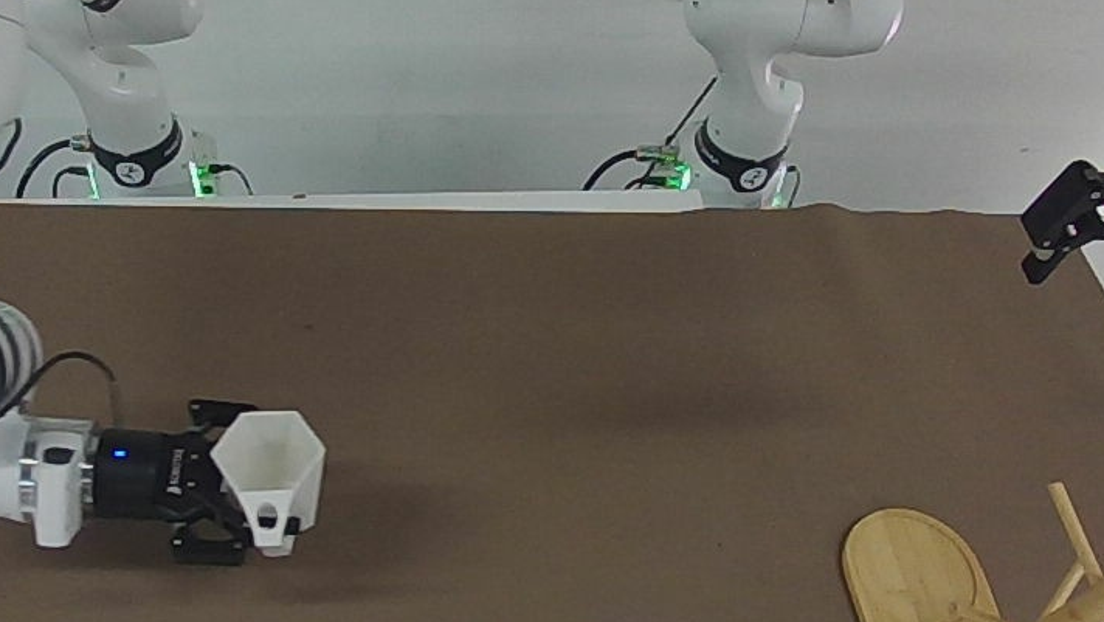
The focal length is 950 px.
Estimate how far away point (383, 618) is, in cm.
92.0
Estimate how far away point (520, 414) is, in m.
1.06
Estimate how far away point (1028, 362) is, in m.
1.12
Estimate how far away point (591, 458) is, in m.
1.03
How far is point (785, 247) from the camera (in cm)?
121.1
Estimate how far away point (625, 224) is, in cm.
124.5
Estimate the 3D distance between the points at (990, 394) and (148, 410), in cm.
95.1
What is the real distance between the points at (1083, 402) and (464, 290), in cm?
71.8
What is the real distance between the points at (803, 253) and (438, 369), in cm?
49.8
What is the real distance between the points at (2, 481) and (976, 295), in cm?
111.2
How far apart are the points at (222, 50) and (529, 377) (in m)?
1.02
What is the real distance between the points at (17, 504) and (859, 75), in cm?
174.1
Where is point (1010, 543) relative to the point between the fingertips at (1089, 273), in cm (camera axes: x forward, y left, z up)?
27.2, -10.7, -24.3
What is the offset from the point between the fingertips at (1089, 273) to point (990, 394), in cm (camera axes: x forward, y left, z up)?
38.2, -15.2, -9.0
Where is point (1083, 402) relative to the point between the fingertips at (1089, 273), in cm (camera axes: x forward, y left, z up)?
37.7, -25.5, -9.9
